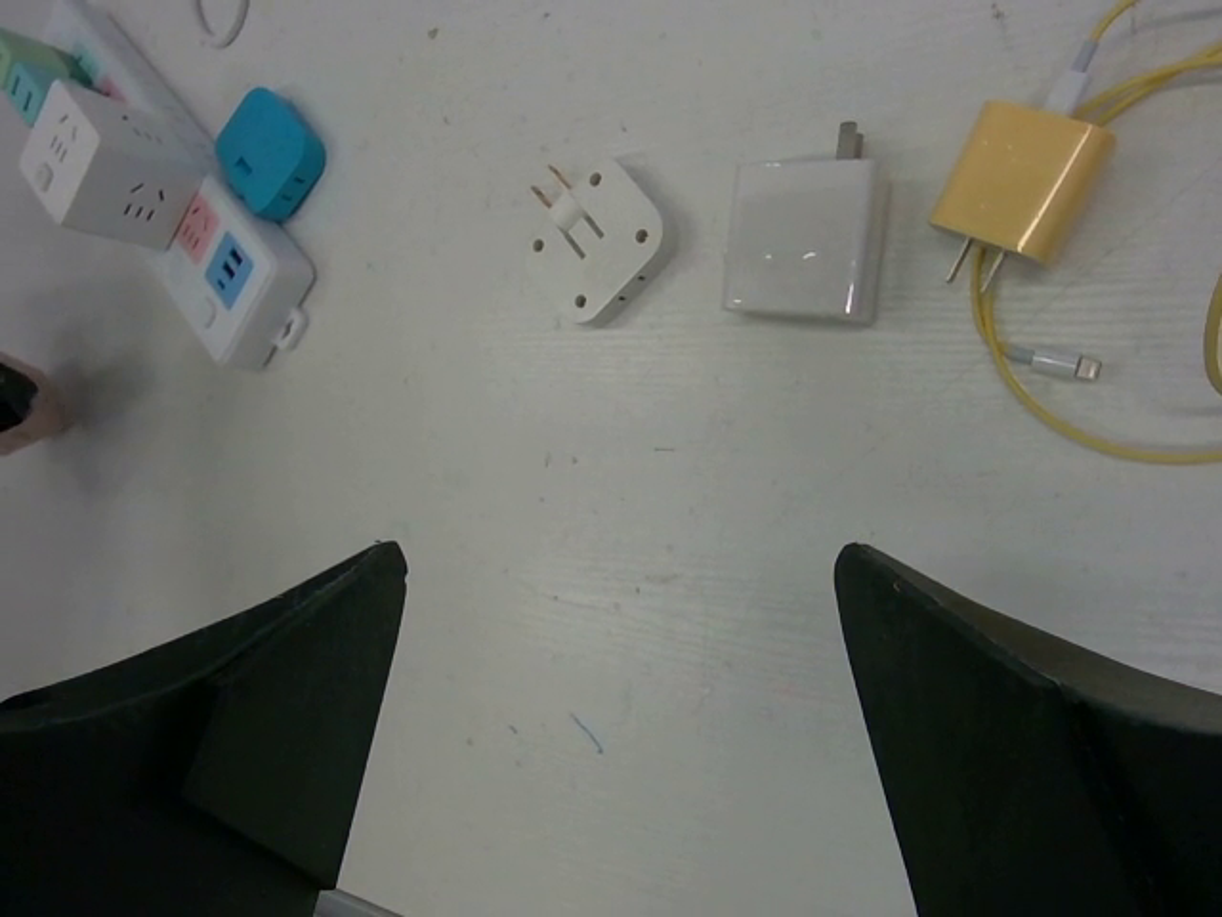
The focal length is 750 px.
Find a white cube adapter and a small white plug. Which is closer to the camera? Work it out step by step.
White cube adapter: at (804, 253), depth ≈ 27.6 cm
Small white plug: at (596, 253), depth ≈ 33.1 cm
Comparison: 27.6 < 33.1
Answer: white cube adapter
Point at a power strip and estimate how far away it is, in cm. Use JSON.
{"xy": [235, 276], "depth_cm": 42.7}
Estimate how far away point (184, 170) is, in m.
0.43
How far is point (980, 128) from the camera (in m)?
0.24
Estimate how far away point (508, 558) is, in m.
0.38
